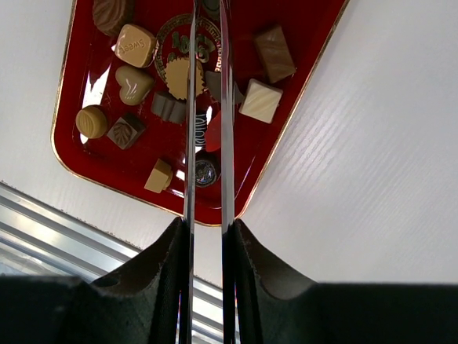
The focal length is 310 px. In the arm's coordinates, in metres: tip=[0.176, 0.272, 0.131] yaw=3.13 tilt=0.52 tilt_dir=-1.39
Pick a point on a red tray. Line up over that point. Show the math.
Red tray: pixel (308, 21)
Where the gripper would land: (225, 162)
Offset right in the image ≈ 0.055 m
Offset up in the image ≈ 0.103 m
Image right, in the arm's axes = (cos(yaw), sin(yaw)) = (cos(3.13), sin(3.13)) = (-1.000, 0.012)
Image up, in the arm's axes = (-sin(yaw), cos(yaw)) = (-0.012, -1.000)
Move = offset right * image right + offset up * image up = 0.055 * (-1.000, 0.012) + 0.103 * (-0.012, -1.000) = (-0.056, -0.102) m
Target = tip + move = (0.176, 0.272) + (-0.056, -0.102) = (0.120, 0.170) m
Length of the move = sqrt((-0.056)^2 + (-0.102)^2) = 0.116 m
Already lined up (within 0.02 m)? 0.116 >= 0.02, so no
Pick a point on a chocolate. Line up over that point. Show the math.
Chocolate: pixel (271, 46)
Where the gripper would land: (225, 162)
Offset right in the image ≈ 0.030 m
Offset up in the image ≈ 0.085 m
Image right, in the arm's axes = (cos(yaw), sin(yaw)) = (cos(3.13), sin(3.13)) = (-1.000, 0.012)
Image up, in the arm's axes = (-sin(yaw), cos(yaw)) = (-0.012, -1.000)
Move = offset right * image right + offset up * image up = 0.030 * (-1.000, 0.012) + 0.085 * (-0.012, -1.000) = (-0.031, -0.085) m
Target = tip + move = (0.176, 0.272) + (-0.031, -0.085) = (0.145, 0.187) m
Length of the move = sqrt((-0.031)^2 + (-0.085)^2) = 0.090 m
Already lined up (within 0.02 m)? 0.090 >= 0.02, so no
